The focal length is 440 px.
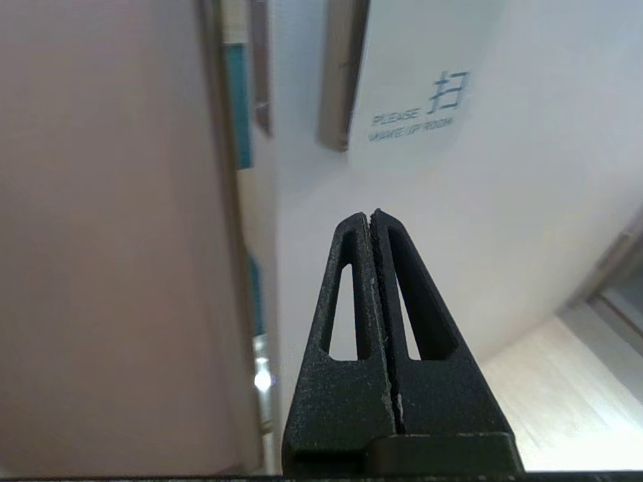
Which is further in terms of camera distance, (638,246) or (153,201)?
(638,246)

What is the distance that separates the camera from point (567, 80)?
1.445 ft

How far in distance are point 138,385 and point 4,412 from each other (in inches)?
5.91

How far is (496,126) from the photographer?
42.8cm

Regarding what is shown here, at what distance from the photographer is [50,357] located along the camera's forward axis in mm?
494

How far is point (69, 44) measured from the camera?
1.056ft

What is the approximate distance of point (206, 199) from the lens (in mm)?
435

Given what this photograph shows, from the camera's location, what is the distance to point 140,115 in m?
0.38

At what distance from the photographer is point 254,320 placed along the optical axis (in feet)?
1.81

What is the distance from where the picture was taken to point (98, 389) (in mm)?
568

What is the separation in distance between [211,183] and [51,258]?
17.1 centimetres

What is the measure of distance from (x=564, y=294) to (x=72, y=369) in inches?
41.32

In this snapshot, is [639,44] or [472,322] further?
[472,322]

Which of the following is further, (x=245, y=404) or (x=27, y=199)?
(x=245, y=404)

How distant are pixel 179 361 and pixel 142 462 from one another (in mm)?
289

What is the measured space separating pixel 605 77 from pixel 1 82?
22.44 inches

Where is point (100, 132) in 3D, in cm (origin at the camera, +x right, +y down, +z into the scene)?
(-18.7, -9.1, 37.2)

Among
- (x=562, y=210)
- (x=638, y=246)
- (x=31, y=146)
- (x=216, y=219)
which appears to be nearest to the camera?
(x=31, y=146)

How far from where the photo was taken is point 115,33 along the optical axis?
33.1 centimetres

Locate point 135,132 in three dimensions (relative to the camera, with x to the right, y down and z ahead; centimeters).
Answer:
(-16.3, -9.5, 38.6)

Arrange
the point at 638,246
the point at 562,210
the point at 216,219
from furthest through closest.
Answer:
the point at 638,246, the point at 562,210, the point at 216,219

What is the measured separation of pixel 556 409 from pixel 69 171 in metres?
1.11

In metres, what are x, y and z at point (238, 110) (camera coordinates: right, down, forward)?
(-0.064, -0.101, 0.342)
